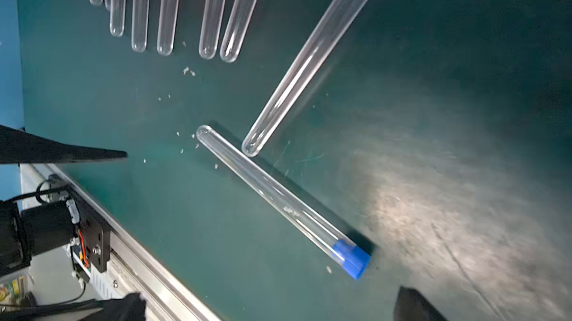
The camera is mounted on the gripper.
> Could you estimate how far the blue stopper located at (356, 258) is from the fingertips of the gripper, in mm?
113 millimeters
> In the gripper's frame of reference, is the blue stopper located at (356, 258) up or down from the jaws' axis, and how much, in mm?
down 61 millimeters
